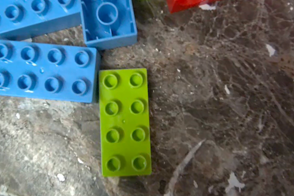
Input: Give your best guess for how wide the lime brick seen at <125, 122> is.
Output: ~0.031 m.
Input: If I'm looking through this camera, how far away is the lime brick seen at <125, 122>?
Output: ~0.145 m.
